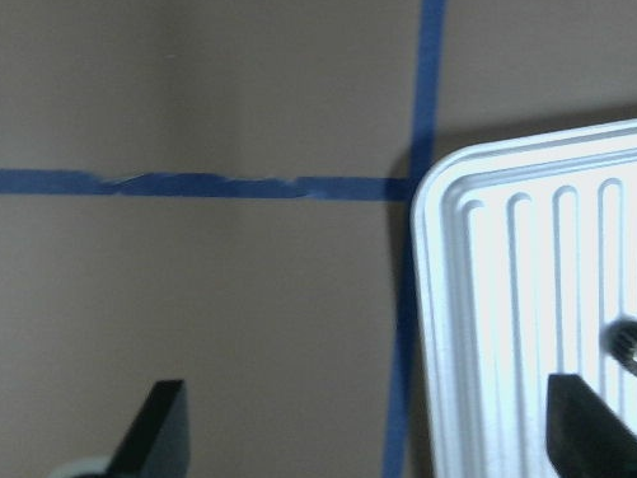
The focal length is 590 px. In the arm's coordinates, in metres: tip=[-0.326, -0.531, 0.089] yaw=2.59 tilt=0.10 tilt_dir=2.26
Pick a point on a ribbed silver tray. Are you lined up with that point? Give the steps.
Ribbed silver tray: pixel (552, 237)
Spot straight below the gripper: (325, 277)
Offset right in the picture: about 0.102 m
Offset up in the picture: about 0.014 m
Picture right, in the arm's axes = (cos(yaw), sin(yaw)) = (cos(2.59), sin(2.59)) = (-0.852, 0.524)
Picture up, in the arm's axes = (-sin(yaw), cos(yaw)) = (-0.524, -0.852)
Move = offset right * picture right + offset up * picture up = 0.102 * (-0.852, 0.524) + 0.014 * (-0.524, -0.852) = (-0.094, 0.042) m
Target = tip + move = (-0.326, -0.531) + (-0.094, 0.042) = (-0.420, -0.489) m
Distance to move = sqrt((-0.094)^2 + 0.042^2) = 0.103 m
Lined up (within 0.02 m)? 0.103 >= 0.02, so no
